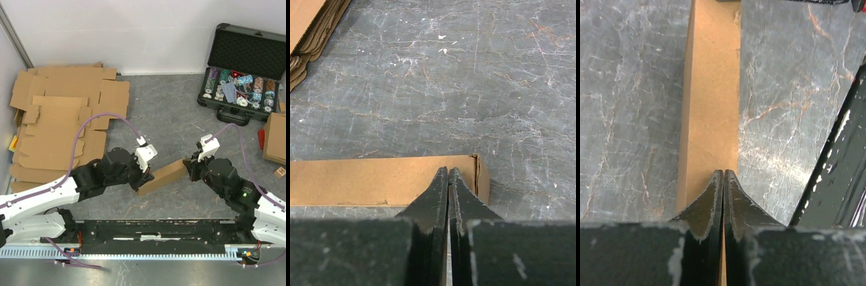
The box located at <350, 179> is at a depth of 6.6 inches.
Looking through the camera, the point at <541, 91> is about 11.6 inches away.
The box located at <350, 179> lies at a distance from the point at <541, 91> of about 9.3 inches.
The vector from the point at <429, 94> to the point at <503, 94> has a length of 3.7 inches.
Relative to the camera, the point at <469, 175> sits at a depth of 6.0 inches.
